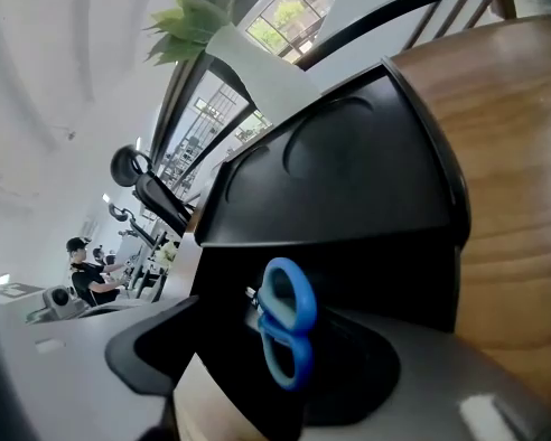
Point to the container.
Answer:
(343,193)

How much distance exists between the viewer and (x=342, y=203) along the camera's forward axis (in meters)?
0.101

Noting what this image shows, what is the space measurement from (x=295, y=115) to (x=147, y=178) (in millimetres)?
749

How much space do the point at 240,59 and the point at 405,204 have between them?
10.88 inches

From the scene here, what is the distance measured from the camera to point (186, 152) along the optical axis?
5529 millimetres

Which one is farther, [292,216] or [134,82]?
[134,82]

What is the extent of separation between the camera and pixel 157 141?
0.626m

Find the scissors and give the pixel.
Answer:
(285,321)

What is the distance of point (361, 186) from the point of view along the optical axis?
0.314 ft

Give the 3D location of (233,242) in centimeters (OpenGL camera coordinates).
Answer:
(-4.2, -2.2, -16.7)

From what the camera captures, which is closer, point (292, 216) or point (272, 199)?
point (292, 216)

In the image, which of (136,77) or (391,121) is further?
(136,77)

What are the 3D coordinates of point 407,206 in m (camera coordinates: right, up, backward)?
(0.064, 0.006, -0.074)

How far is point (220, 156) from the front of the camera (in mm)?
5412

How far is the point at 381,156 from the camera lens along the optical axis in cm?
9.2

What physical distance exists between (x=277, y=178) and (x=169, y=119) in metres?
0.610

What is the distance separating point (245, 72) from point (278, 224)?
24.2 centimetres

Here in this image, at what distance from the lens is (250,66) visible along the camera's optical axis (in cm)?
19.7

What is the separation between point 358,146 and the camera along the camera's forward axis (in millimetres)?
105
